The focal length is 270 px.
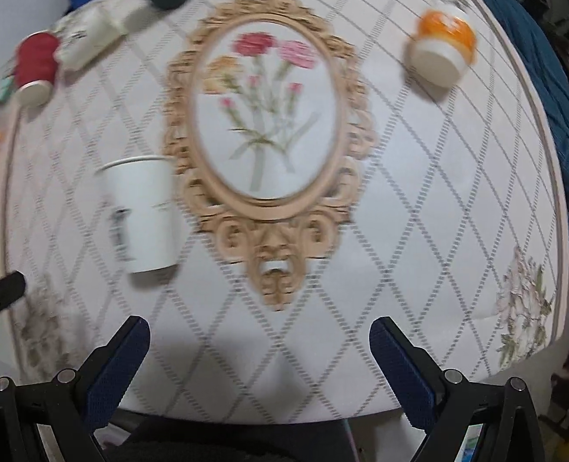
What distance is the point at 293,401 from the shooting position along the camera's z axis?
22.0 centimetres

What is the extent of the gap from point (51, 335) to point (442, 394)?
38.1 cm

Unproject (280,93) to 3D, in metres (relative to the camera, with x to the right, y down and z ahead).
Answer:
(-0.002, -0.133, 0.235)

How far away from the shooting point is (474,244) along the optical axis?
0.228m

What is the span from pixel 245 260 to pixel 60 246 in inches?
8.71

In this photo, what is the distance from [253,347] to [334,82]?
0.264 metres

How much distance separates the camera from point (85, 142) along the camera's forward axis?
0.763ft

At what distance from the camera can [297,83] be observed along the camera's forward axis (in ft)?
0.772

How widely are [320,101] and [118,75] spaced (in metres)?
0.240

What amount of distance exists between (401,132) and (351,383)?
0.245 m

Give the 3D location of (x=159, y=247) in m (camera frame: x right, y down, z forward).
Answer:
(-0.112, 0.014, 0.222)

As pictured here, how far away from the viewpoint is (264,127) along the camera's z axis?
23.2 centimetres

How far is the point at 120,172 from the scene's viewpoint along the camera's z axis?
204 millimetres

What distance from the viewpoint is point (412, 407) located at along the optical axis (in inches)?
2.63

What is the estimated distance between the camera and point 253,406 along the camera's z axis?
220 millimetres

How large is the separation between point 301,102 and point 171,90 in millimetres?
136

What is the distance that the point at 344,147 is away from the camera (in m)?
0.232

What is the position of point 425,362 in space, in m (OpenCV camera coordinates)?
(0.048, 0.043, 0.073)
